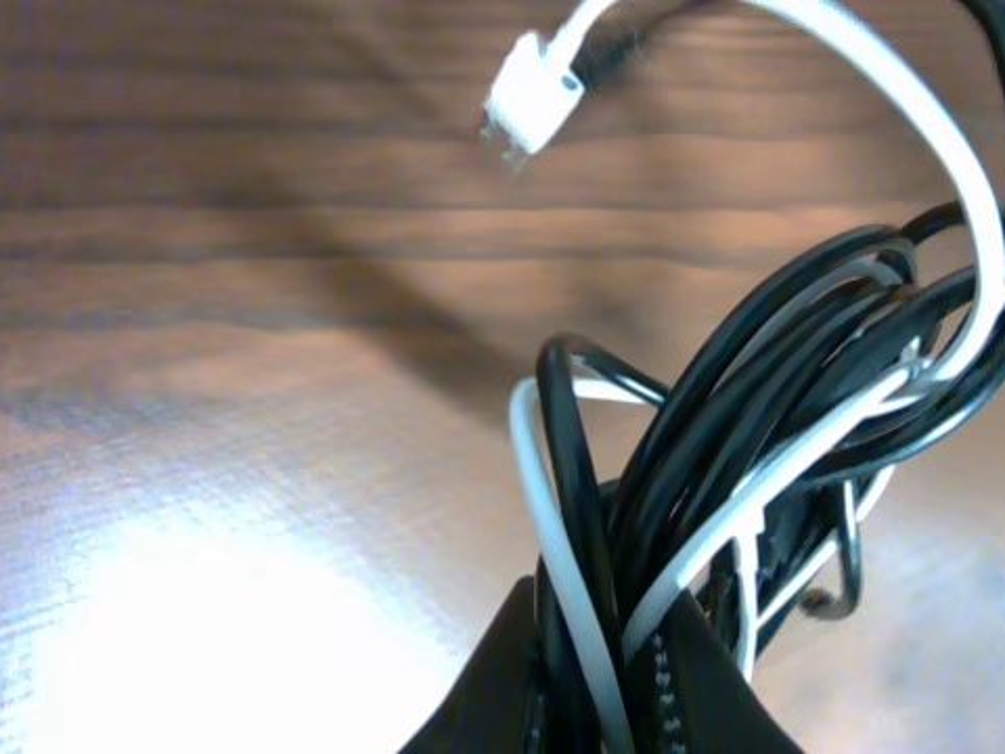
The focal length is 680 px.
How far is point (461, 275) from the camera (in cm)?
18.5
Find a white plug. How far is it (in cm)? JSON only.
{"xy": [539, 93], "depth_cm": 19.2}
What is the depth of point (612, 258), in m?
0.213
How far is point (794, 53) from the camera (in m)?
0.250
